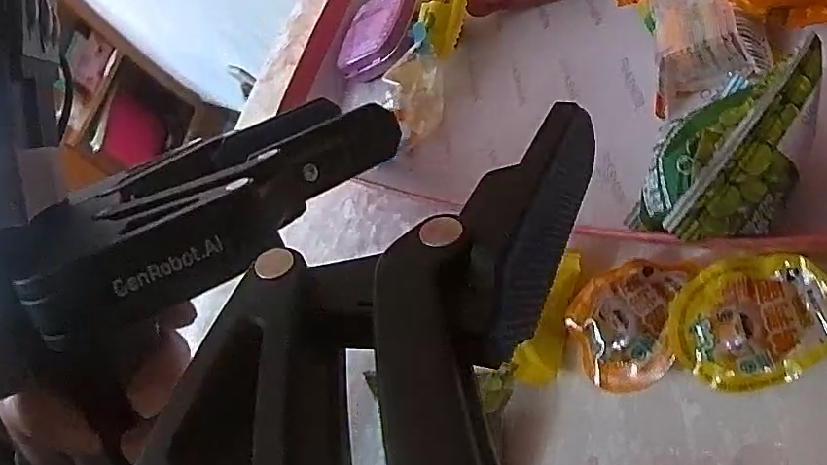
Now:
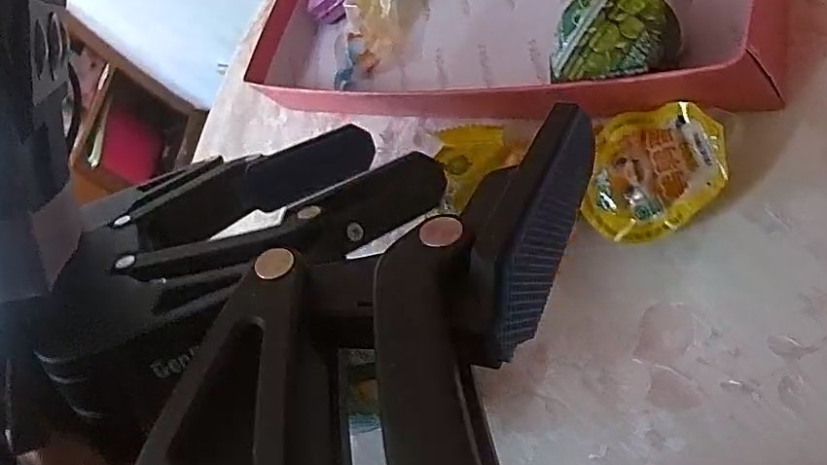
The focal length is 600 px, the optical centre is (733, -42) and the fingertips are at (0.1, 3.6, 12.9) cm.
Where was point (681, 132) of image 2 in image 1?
[793, 287]
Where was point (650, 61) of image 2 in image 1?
[772, 226]
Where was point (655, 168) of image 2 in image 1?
[765, 324]
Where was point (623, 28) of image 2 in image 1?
[744, 191]
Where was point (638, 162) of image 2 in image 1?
[747, 317]
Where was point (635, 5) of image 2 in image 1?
[758, 165]
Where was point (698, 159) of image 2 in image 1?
[811, 315]
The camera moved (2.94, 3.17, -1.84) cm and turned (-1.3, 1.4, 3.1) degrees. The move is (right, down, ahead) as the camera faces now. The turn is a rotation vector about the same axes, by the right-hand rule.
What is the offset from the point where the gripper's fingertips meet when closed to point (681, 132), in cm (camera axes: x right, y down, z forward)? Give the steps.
Match in image 1: (793, 287)
Lens distortion: too large to triangulate
Depth ≈ 15.3 cm
Right of the camera ≈ -1.4 cm
Down from the camera ≈ 4.6 cm
Offset = (right, down, depth) - fingertips = (-1.4, 4.6, 15.3) - (0.1, 3.6, 12.9) = (-1.5, 1.0, 2.4) cm
Between the fingers? no
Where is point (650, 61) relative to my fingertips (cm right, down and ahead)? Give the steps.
Match in image 1: (772, 226)
Lens distortion: too large to triangulate
Depth ≈ 14.8 cm
Right of the camera = (x - centre x) * depth / focal length = (650 - 733) * 14.8 / 600 = -2.0 cm
Down from the camera = (y - centre y) * depth / focal length = (61 - (-42)) * 14.8 / 600 = 2.5 cm
Offset = (right, down, depth) - fingertips = (-2.0, 2.5, 14.8) - (0.1, 3.6, 12.9) = (-2.1, -1.1, 1.9) cm
Between the fingers? no
